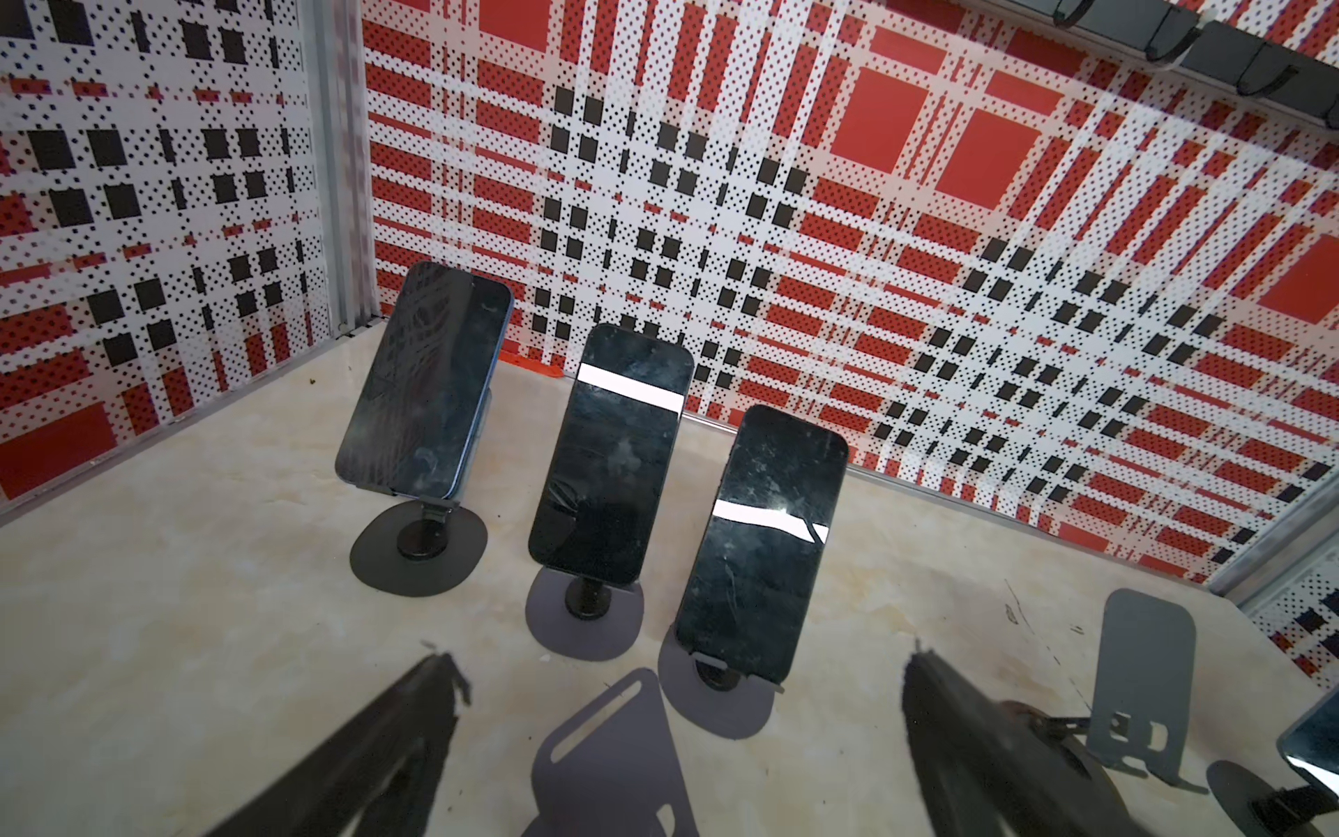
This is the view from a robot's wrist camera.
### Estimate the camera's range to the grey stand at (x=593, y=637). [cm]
About 32.2 cm.

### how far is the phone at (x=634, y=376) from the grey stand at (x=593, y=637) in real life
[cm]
I'd say 17.0 cm.

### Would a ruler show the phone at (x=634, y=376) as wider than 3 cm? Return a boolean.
true

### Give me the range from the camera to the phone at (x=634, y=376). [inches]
Roughly 11.9 in.

